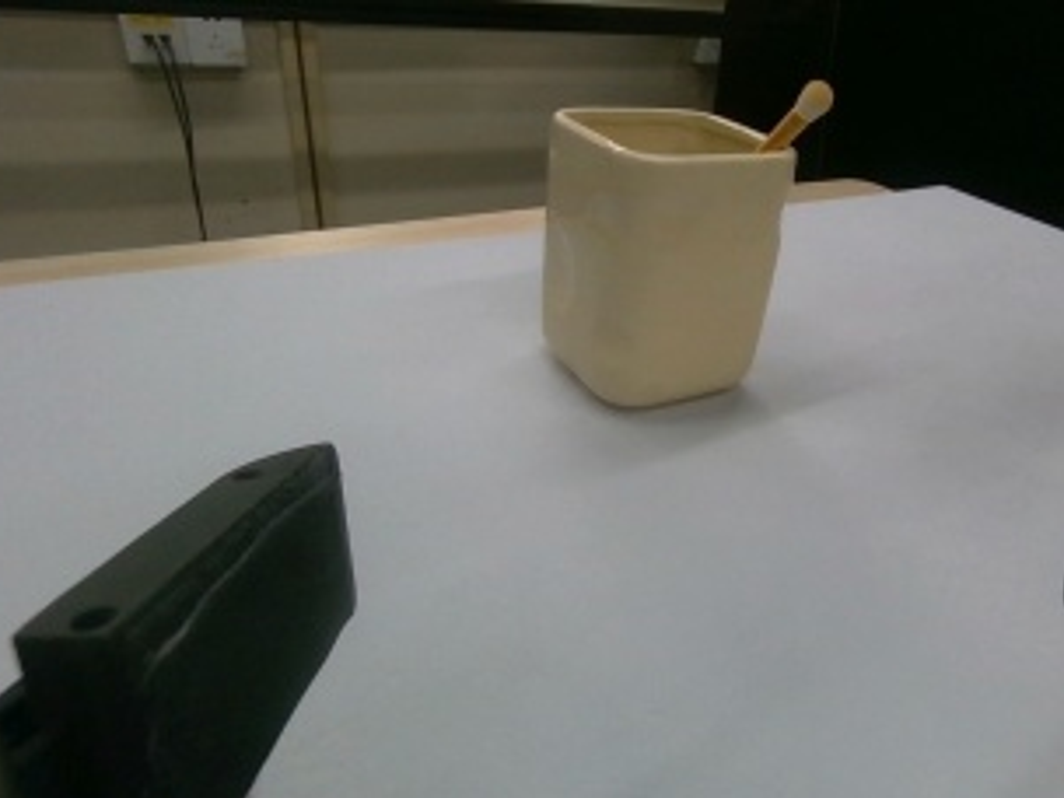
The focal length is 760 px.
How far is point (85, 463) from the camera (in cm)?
26.6
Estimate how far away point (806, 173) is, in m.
1.58
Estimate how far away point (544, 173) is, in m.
1.70
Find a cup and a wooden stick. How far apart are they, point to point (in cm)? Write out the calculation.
Cup: pixel (663, 257), depth ≈ 28.5 cm
Wooden stick: pixel (803, 117), depth ≈ 29.1 cm
Offset in the image plane ≈ 7.7 cm
Depth offset = 29.1 − 28.5 = 0.6 cm
Distance = √(offset in the image plane² + depth offset²) = √(7.7² + 0.6²) = 7.7 cm
